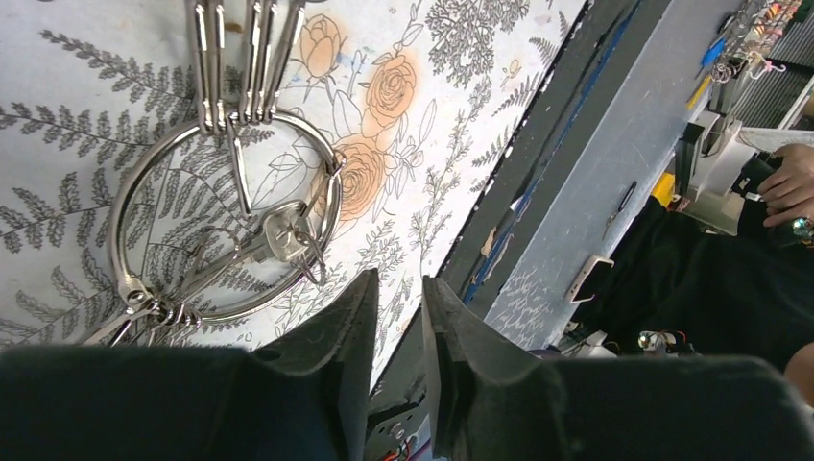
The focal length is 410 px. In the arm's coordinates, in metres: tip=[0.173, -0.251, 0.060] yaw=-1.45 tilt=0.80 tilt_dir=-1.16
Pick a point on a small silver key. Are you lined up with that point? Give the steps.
Small silver key: pixel (279, 235)
Where the gripper would land if lowered straight down: (321, 227)
Offset right in the picture: about -0.019 m
Offset up in the picture: about 0.005 m
Picture right, in the arm's axes = (cos(yaw), sin(yaw)) = (cos(-1.45), sin(-1.45)) = (0.121, -0.993)
Picture up, in the arm's axes = (-sin(yaw), cos(yaw)) = (0.993, 0.121)
Move = offset right * picture right + offset up * picture up = -0.019 * (0.121, -0.993) + 0.005 * (0.993, 0.121) = (0.003, 0.019) m
Target = tip + move = (0.173, -0.251) + (0.003, 0.019) = (0.176, -0.232) m
Length of the move = sqrt(0.003^2 + 0.019^2) = 0.019 m
Lined up (within 0.02 m)? 0.019 < 0.02, so yes
